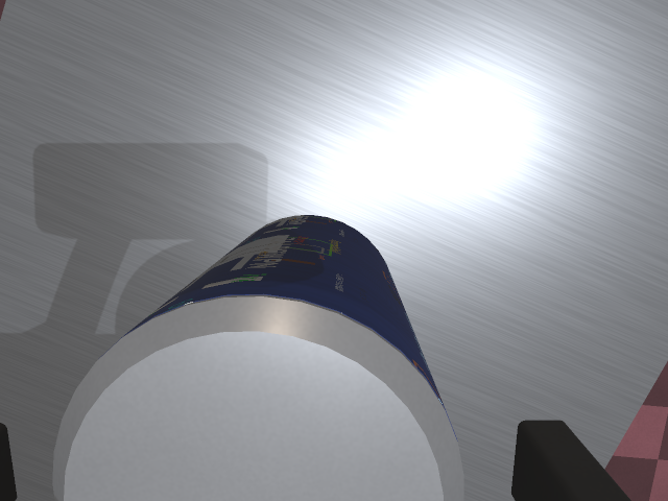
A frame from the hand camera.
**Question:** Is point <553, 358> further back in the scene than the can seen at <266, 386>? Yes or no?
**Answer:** yes

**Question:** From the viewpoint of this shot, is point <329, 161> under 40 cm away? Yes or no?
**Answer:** yes

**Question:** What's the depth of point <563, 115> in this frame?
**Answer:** 18.3 cm

